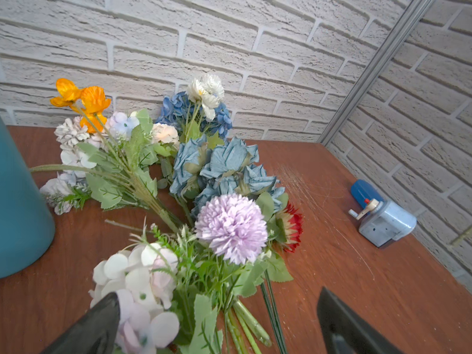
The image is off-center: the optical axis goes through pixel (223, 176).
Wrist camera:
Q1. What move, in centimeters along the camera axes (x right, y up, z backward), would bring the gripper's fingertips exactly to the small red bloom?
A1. [12.3, -0.4, -24.2]

